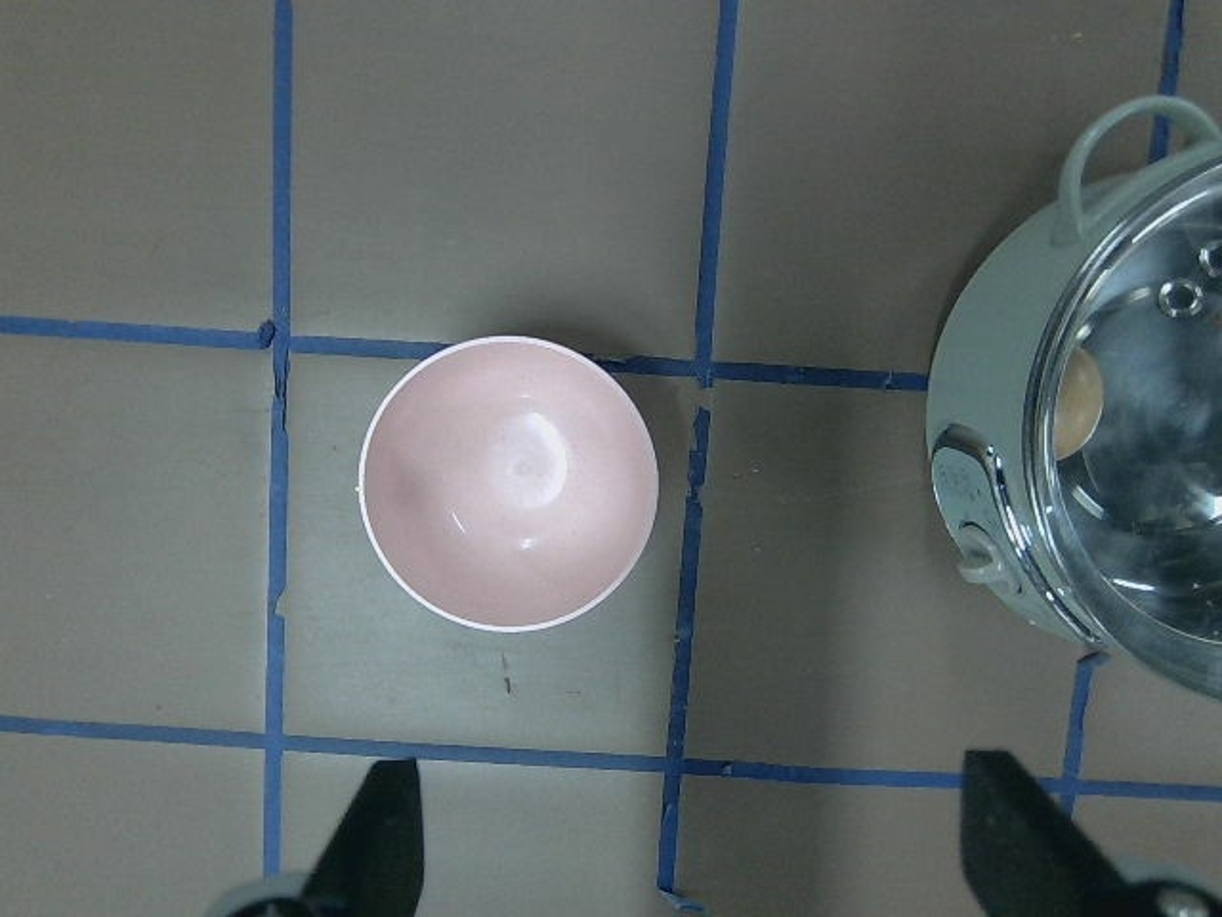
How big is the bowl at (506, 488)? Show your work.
True size ≈ 15.1 cm
Edge pixels: (359, 483), (657, 483)
Apparent size = 657 - 359 = 298 px
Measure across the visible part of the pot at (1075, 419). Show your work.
True size ≈ 21.9 cm
Edge pixels: (1074, 146), (1074, 639)
Apparent size = 639 - 146 = 493 px
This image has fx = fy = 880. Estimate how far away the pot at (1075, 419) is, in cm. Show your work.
Distance = focal length × true size / apparent size = 880 × 21.9 / 493 = 39.1 cm
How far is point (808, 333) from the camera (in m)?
0.498
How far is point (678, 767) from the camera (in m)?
0.529
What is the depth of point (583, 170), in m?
0.487
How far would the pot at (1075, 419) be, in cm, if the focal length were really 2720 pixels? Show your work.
Distance = focal length × true size / apparent size = 2720 × 21.9 / 493 = 120.8 cm
